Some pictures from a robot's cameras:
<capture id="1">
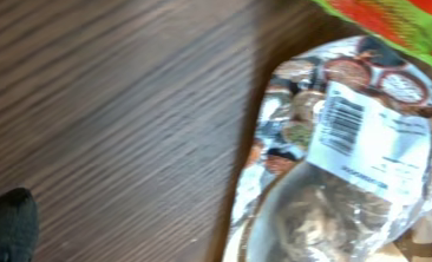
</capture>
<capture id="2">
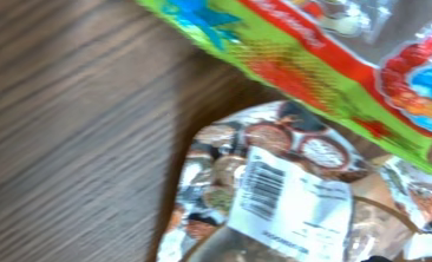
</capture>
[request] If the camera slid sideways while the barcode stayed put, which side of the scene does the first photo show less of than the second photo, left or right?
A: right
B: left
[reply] A
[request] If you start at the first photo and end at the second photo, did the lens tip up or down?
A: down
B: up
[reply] B
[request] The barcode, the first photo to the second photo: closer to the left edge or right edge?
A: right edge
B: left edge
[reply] B
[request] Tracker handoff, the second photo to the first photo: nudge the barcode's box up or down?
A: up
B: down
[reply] A
